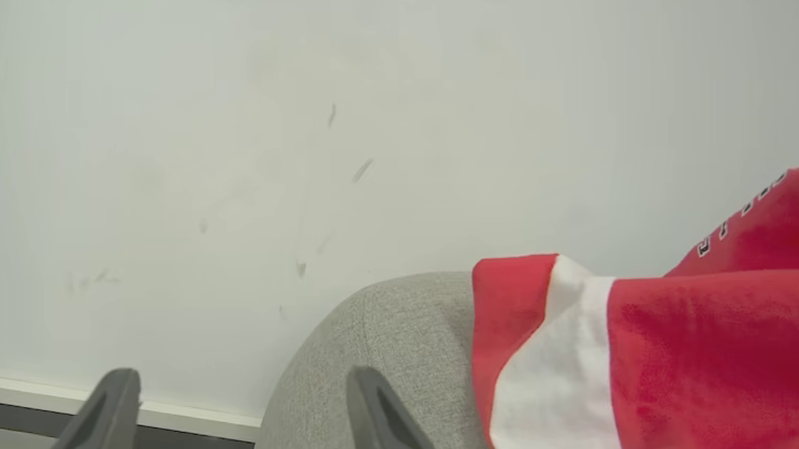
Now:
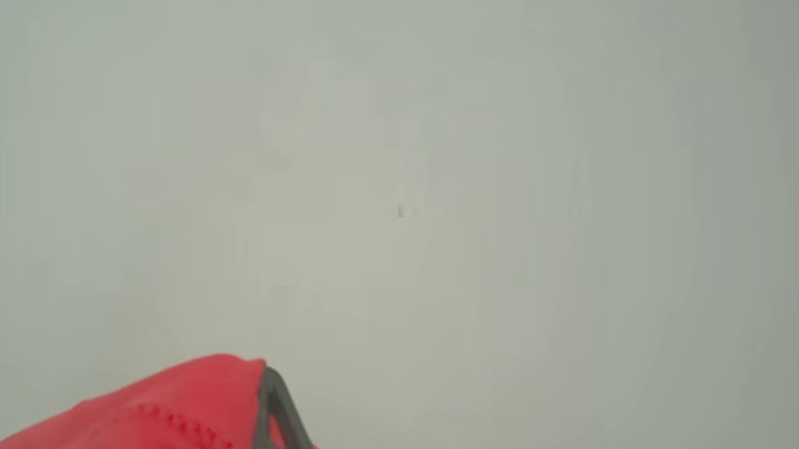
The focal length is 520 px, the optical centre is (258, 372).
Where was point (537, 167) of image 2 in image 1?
out of view
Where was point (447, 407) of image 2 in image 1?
[295, 16]
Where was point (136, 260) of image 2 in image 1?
out of view
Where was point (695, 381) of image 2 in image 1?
out of view
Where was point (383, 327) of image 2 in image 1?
out of view
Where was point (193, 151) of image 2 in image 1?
out of view
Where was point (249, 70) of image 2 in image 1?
out of view
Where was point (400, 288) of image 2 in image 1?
out of view
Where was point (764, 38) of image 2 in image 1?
out of view
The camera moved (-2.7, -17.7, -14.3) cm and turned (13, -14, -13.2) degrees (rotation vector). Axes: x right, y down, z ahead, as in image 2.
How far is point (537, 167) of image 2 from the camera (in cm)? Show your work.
Match in image 1: out of view, so can't triangulate
Depth by eye ~ 42.4 cm
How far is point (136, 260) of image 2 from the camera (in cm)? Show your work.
Match in image 1: out of view, so can't triangulate
Depth by eye ~ 60.1 cm
